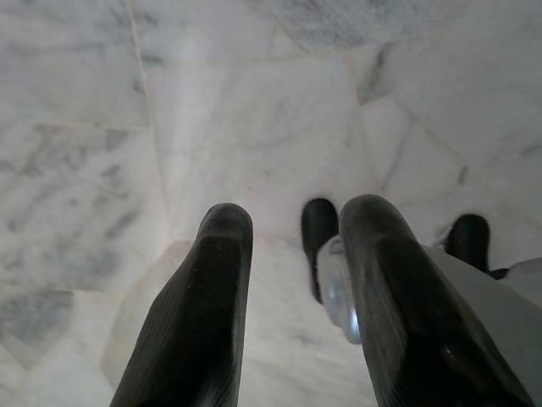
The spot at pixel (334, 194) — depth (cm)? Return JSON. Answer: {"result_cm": 62.7}
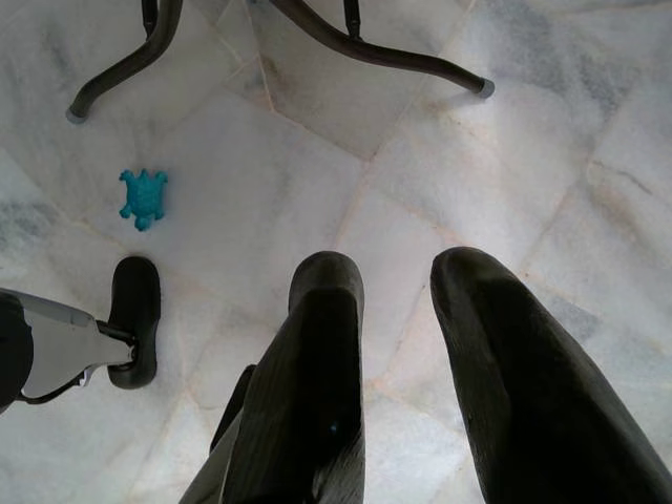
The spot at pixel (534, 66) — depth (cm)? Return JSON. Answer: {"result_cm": 63.9}
